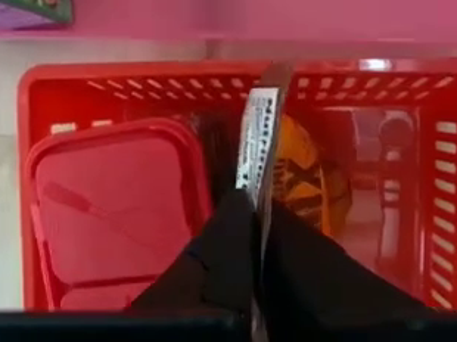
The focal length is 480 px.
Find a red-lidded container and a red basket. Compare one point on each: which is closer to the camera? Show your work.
Red-lidded container: pixel (115, 174), depth ≈ 11.9 cm
Red basket: pixel (423, 124), depth ≈ 18.3 cm
Depths: 11.9 < 18.3
Answer: red-lidded container
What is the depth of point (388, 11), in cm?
18.5
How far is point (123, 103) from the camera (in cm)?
17.3
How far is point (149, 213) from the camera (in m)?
0.118
